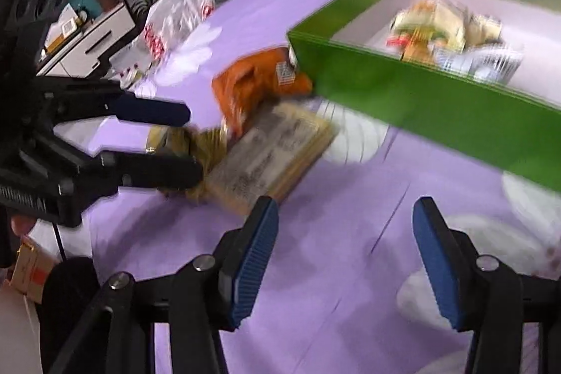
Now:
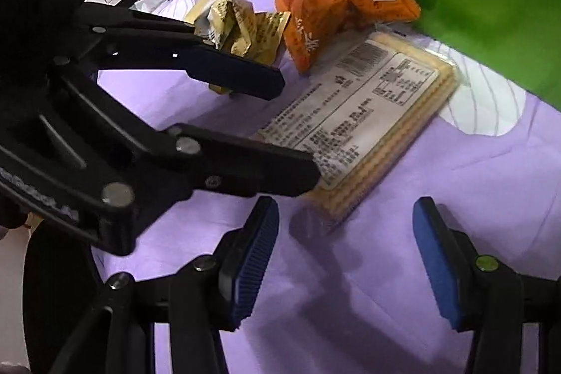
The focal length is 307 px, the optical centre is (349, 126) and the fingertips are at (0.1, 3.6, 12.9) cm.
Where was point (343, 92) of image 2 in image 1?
[257, 147]
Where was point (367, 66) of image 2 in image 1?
[272, 129]
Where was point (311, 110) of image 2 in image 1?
[238, 161]
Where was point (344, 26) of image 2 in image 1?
[263, 100]
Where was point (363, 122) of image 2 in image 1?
[269, 165]
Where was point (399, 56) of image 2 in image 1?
[293, 119]
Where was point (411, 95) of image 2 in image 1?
[298, 145]
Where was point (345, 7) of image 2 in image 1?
[261, 88]
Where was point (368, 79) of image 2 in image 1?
[272, 137]
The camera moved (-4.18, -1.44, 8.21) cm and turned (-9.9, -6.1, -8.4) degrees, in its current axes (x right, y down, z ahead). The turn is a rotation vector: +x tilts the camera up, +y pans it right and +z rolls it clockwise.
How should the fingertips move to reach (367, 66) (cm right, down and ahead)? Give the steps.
In image 1: (272, 129)
Lens distortion: small
With the camera's turn undone = (272, 129) rotated by (9.9, 6.1, 8.4) degrees = (309, 67)
Shift in x = 309 - 367 = -58 px
Pixels from centre = 309 - 349 = -40 px
Depth = (focal length * move right - pixels from centre * move ahead) / shift = (307 * (-4.18) - (-40) * 8.21) / (-58) = (-1283.26 - (-328.4)) / (-58) = -954.86 / (-58) = 16.5 cm
Right of the camera = (x - centre x) * depth / focal length = (367 - 349) * 16.5 / 307 = 1.0 cm
Down from the camera = (y - centre y) * depth / focal length = (66 - 126) * 16.5 / 307 = -3.2 cm
From the fingertips = (right, down, depth) - fingertips = (1.0, -3.2, 16.5) - (0.1, 3.6, 12.9) = (0.9, -6.8, 3.6) cm
Would closing now pinch that exact spot? no
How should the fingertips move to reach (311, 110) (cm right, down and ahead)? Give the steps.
In image 1: (238, 161)
Lens distortion: too large to triangulate
Depth ~ 14.5 cm
Right of the camera = (x - centre x) * depth / focal length = (311 - 349) * 14.5 / 307 = -1.8 cm
Down from the camera = (y - centre y) * depth / focal length = (110 - 126) * 14.5 / 307 = -0.8 cm
From the fingertips = (right, down, depth) - fingertips = (-1.8, -0.8, 14.5) - (0.1, 3.6, 12.9) = (-1.9, -4.4, 1.6) cm
Would closing now pinch that exact spot? no
